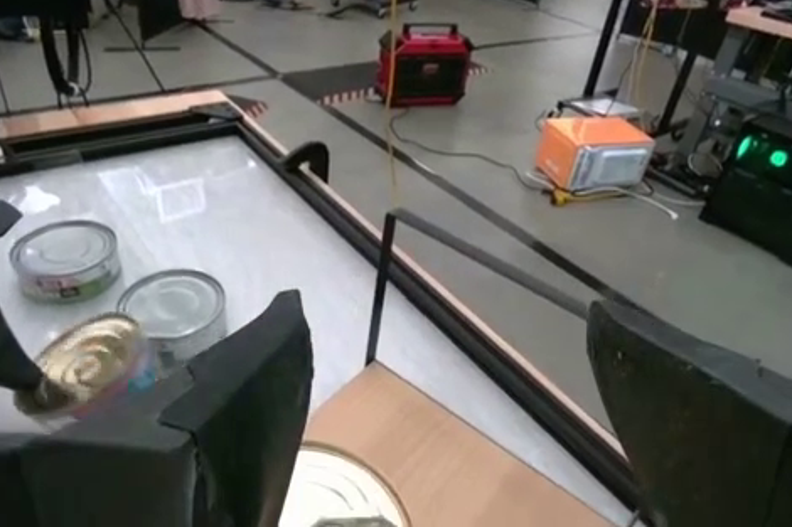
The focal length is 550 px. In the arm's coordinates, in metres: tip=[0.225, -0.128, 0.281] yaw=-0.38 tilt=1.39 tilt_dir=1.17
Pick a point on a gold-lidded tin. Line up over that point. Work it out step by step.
Gold-lidded tin: pixel (96, 364)
Where the gripper would land: below the picture
Gap right in the picture ≈ -0.201 m
Gap up in the picture ≈ 0.187 m
Picture right, in the arm's axes = (cos(yaw), sin(yaw)) = (cos(-0.38), sin(-0.38)) = (0.929, -0.371)
Picture up, in the arm's axes = (-sin(yaw), cos(yaw)) = (0.371, 0.929)
Move = gap right · picture right + gap up · picture up = -0.201 · (0.929, -0.371) + 0.187 · (0.371, 0.929) = (-0.117, 0.248) m
New position = tip + move = (0.225, -0.128) + (-0.117, 0.248) = (0.108, 0.120) m
Length of the move = √((-0.117)² + 0.248²) = 0.274 m
Lined up before moving (within 0.02 m)? 0.274 ≥ 0.02, so no
